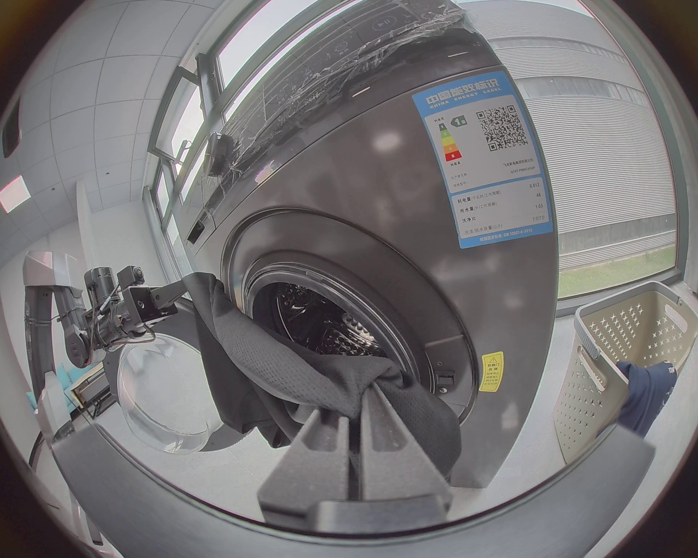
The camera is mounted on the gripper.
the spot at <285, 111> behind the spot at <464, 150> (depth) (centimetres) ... 3.2
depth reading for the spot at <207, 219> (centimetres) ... 25.7
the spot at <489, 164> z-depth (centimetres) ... 8.4
